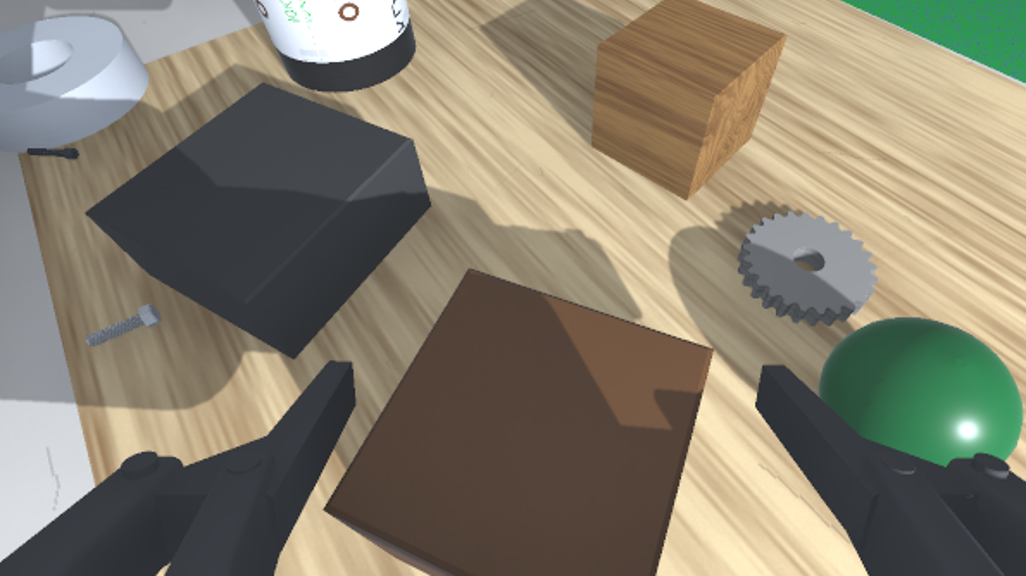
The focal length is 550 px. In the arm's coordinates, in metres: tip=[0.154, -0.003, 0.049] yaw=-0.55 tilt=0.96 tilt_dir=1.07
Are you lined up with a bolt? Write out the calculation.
Bolt: pixel (126, 325)
Where the gripper would land, going straight down: (559, 438)
Gap right in the image: about -0.132 m
Gap up in the image: about 0.036 m
Image right, in the arm's axes = (cos(yaw), sin(yaw)) = (cos(-0.55), sin(-0.55)) = (0.853, -0.523)
Image up, in the arm's axes = (-sin(yaw), cos(yaw)) = (0.523, 0.853)
Move = gap right * image right + gap up * image up = -0.132 * (0.853, -0.523) + 0.036 * (0.523, 0.853) = (-0.094, 0.100) m
Goal = tip + move = (0.154, -0.003) + (-0.094, 0.100) = (0.060, 0.097) m
Distance to move = sqrt((-0.094)^2 + 0.100^2) = 0.137 m
Lined up (within 0.02 m)? 0.137 >= 0.02, so no
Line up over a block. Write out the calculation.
Block: pixel (681, 90)
Where the gripper would land, going straight down: (559, 438)
Gap right in the image: about 0.041 m
Gap up in the image: about 0.092 m
Image right, in the arm's axes = (cos(yaw), sin(yaw)) = (cos(-0.55), sin(-0.55)) = (0.853, -0.523)
Image up, in the arm's axes = (-sin(yaw), cos(yaw)) = (0.523, 0.853)
Move = gap right * image right + gap up * image up = 0.041 * (0.853, -0.523) + 0.092 * (0.523, 0.853) = (0.083, 0.057) m
Goal = tip + move = (0.154, -0.003) + (0.083, 0.057) = (0.237, 0.054) m
Distance to move = sqrt(0.083^2 + 0.057^2) = 0.101 m
Lined up already (within 0.02 m)? 0.101 >= 0.02, so no
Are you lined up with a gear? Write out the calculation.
Gear: pixel (797, 287)
Where the gripper would land, going straight down: (559, 438)
Gap right in the image: about 0.073 m
Gap up in the image: about 0.041 m
Image right, in the arm's axes = (cos(yaw), sin(yaw)) = (cos(-0.55), sin(-0.55)) = (0.853, -0.523)
Image up, in the arm's axes = (-sin(yaw), cos(yaw)) = (0.523, 0.853)
Move = gap right * image right + gap up * image up = 0.073 * (0.853, -0.523) + 0.041 * (0.523, 0.853) = (0.084, -0.003) m
Goal = tip + move = (0.154, -0.003) + (0.084, -0.003) = (0.238, -0.006) m
Distance to move = sqrt(0.084^2 + (-0.003)^2) = 0.084 m
Lined up (within 0.02 m)? 0.084 >= 0.02, so no
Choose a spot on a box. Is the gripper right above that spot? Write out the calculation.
Box: pixel (271, 212)
Where the gripper would land, going straight down: (559, 438)
Gap right in the image: about -0.081 m
Gap up in the image: about 0.055 m
Image right, in the arm's axes = (cos(yaw), sin(yaw)) = (cos(-0.55), sin(-0.55)) = (0.853, -0.523)
Image up, in the arm's axes = (-sin(yaw), cos(yaw)) = (0.523, 0.853)
Move = gap right * image right + gap up * image up = -0.081 * (0.853, -0.523) + 0.055 * (0.523, 0.853) = (-0.040, 0.089) m
Goal = tip + move = (0.154, -0.003) + (-0.040, 0.089) = (0.114, 0.086) m
Distance to move = sqrt((-0.040)^2 + 0.089^2) = 0.098 m
Lined up (within 0.02 m)? 0.098 >= 0.02, so no
